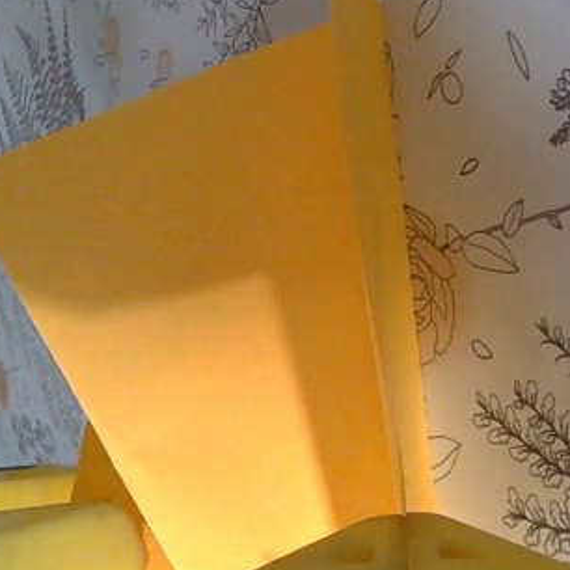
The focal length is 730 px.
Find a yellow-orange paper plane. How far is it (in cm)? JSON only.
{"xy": [198, 243], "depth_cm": 12.1}
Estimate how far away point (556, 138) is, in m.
0.105
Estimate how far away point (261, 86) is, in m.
0.116
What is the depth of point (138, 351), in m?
0.129
